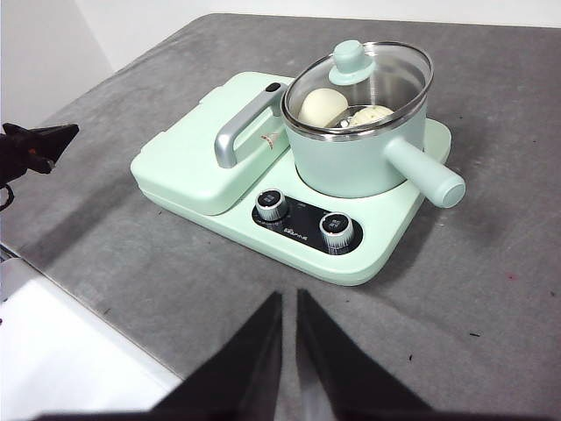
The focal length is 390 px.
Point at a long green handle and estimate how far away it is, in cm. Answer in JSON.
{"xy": [436, 181], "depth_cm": 34.0}
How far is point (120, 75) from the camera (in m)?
0.94
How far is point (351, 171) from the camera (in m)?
0.41
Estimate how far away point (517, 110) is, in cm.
55.9
